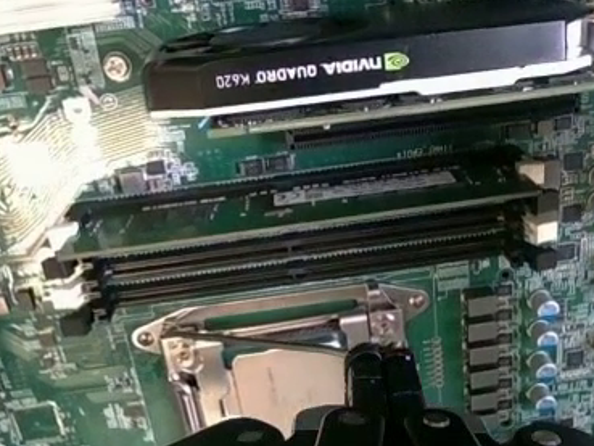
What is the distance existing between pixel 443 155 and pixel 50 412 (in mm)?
165

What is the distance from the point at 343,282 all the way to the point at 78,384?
10.0cm

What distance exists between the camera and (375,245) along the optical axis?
0.21 metres

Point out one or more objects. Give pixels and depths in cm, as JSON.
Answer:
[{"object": "CPU socket", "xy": [276, 371], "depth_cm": 22.2}, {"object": "motherboard", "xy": [348, 187], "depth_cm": 18.7}]

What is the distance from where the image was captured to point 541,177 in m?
0.18

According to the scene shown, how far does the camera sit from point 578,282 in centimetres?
22.2

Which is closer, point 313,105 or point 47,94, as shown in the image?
point 313,105

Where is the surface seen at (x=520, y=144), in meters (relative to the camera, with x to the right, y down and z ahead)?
(0.072, -0.025, 0.199)

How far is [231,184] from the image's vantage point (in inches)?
7.83

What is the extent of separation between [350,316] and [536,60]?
120mm

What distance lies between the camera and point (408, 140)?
19.7 cm

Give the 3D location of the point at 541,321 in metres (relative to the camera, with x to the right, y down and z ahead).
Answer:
(0.088, 0.035, 0.225)

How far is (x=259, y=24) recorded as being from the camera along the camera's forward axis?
154 mm

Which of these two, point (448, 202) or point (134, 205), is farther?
point (134, 205)

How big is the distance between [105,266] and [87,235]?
2.6 cm

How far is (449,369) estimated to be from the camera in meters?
0.23

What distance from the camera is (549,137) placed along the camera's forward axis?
19.9 cm

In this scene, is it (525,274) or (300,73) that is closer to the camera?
(300,73)
